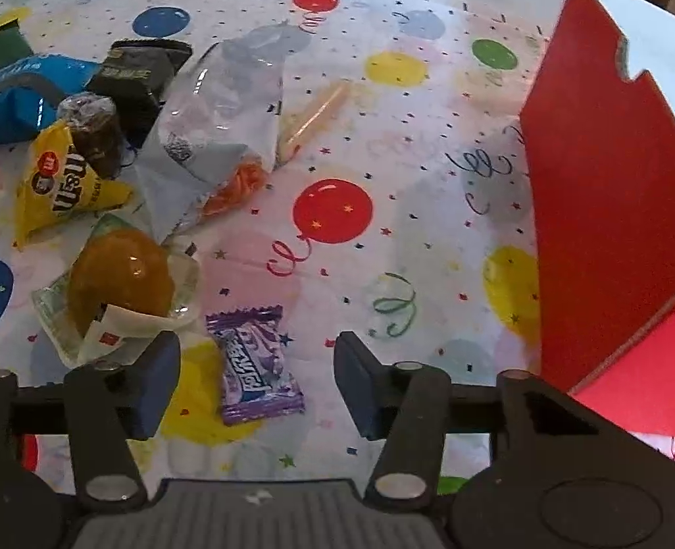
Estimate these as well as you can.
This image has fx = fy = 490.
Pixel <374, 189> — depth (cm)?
Depth: 24.0 cm.
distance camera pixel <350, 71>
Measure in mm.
Roughly 302 mm from the viewpoint.
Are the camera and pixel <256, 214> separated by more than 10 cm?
Yes
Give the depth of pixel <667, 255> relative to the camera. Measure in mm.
Depth: 124 mm.
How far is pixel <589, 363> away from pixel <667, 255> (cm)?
Roughly 5.0 cm.
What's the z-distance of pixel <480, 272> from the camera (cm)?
That's 21.9 cm.
